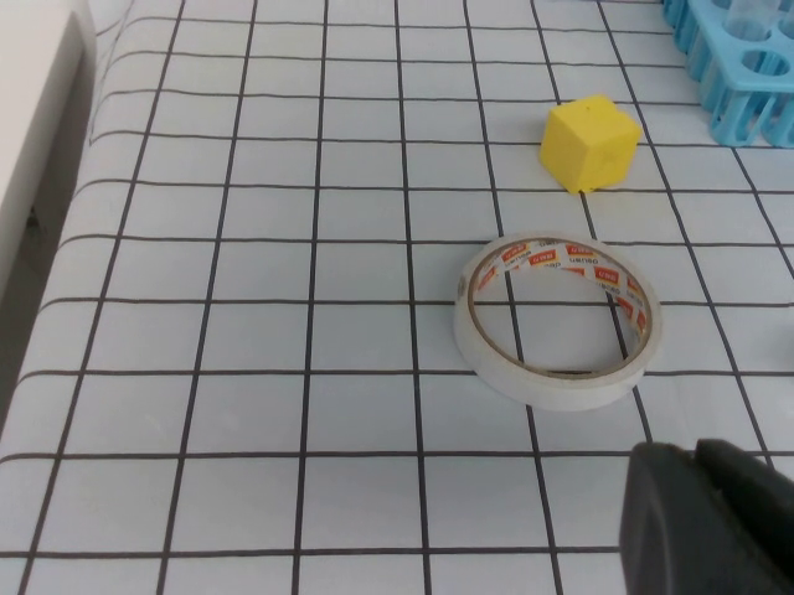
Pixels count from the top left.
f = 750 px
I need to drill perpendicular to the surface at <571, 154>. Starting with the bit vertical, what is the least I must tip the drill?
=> 88 degrees
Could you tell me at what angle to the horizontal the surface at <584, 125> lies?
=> 2 degrees
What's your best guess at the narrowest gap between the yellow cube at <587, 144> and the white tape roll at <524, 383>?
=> 55 mm
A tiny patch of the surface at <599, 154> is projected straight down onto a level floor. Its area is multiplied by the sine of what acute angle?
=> 1 degree
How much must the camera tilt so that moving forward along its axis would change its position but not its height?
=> 49 degrees
